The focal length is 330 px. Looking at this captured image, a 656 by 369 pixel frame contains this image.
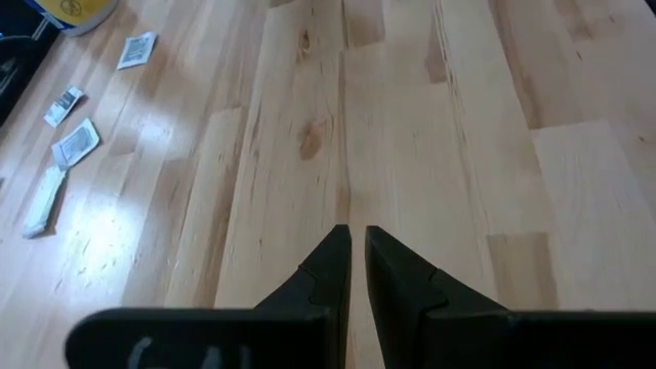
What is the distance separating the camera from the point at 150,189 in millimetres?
307

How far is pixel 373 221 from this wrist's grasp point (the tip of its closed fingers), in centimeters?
11.5

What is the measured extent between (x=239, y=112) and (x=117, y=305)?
19.3cm

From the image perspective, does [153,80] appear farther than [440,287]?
Yes

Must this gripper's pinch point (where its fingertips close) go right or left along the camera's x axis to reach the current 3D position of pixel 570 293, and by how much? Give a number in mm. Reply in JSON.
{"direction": "right", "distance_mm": 114}

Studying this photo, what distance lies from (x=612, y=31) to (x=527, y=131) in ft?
0.332

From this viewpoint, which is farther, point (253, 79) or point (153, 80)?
point (153, 80)

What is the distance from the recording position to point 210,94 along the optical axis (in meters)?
0.344

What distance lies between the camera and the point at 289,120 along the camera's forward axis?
29.1 cm

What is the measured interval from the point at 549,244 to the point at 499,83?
12.2 cm

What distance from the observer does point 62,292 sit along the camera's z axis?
28.2 cm

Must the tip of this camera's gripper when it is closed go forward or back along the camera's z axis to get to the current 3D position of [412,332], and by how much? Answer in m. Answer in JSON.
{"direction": "back", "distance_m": 0.045}

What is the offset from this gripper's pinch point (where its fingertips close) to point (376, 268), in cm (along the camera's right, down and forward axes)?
(0.2, 0.2, -2.2)

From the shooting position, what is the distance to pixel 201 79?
0.362 metres

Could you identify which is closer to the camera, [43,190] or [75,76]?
[43,190]

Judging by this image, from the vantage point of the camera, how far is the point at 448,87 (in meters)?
0.254

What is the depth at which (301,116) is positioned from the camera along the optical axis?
0.946 ft

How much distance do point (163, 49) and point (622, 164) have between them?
0.473 meters

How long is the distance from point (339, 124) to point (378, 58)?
74mm

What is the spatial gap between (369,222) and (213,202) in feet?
0.439

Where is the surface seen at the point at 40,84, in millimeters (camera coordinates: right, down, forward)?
(-427, -152, 484)

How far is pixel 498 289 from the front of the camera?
0.181 metres

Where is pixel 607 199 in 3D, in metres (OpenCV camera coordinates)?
(0.155, 0.007, 0.184)

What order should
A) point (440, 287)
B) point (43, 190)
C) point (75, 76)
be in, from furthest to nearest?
1. point (75, 76)
2. point (43, 190)
3. point (440, 287)

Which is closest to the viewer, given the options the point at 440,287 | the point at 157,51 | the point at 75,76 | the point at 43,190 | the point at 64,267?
the point at 440,287

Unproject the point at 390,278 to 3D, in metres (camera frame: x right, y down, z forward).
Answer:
(0.014, 0.021, 0.076)

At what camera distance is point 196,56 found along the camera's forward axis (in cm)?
38.7
